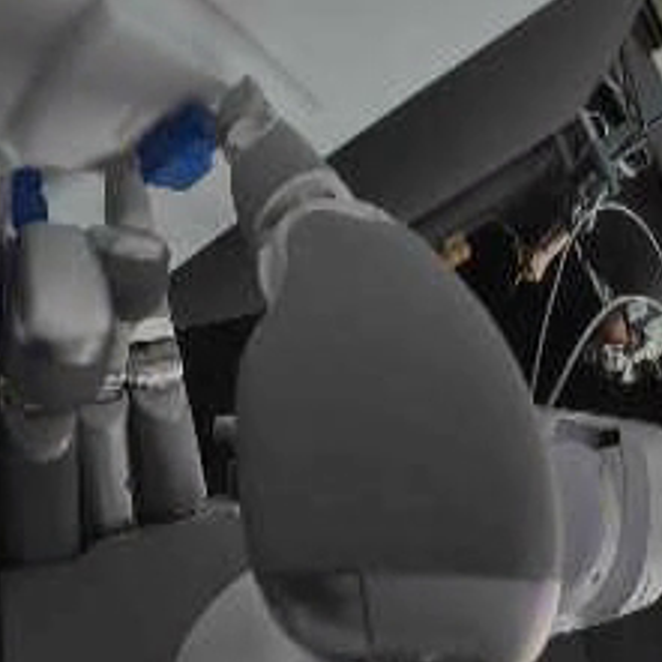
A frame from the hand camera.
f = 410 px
estimated depth of the spot at (52,82) (centimeters) = 7.6
measured depth of the spot at (390,25) (centimeters) = 13.3
more remote of the spot at (384,64) and the spot at (76,184) = spot at (384,64)
viewer distance to the spot at (390,28) (centimeters) = 13.6
the spot at (97,169) camera range (centimeters) = 11.7
camera depth of the spot at (46,151) (centimeters) = 9.2
est. distance the spot at (390,25) to the spot at (384,64) (centimeters) = 2.6
real distance the spot at (390,28) to the spot at (76,184) (centimeters) = 12.8
